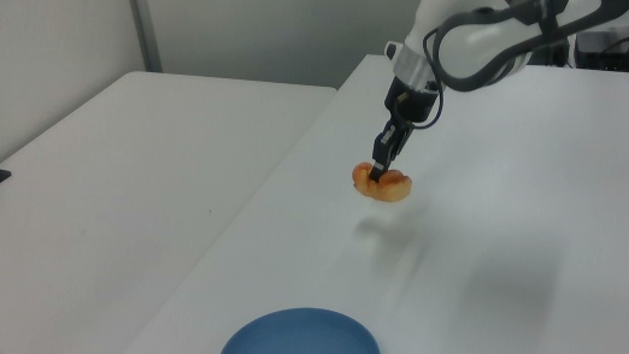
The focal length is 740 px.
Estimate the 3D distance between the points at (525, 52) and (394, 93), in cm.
25.1
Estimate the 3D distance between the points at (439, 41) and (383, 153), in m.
0.23
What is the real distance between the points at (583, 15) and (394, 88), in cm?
32.6
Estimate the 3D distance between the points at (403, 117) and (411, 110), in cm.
1.8
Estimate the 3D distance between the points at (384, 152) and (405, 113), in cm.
6.9
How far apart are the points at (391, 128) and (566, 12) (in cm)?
33.8
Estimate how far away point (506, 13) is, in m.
0.94
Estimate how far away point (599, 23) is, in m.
0.91
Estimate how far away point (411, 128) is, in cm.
120.2
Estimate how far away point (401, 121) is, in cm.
115.6
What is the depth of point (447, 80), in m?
1.01
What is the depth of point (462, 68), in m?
0.97
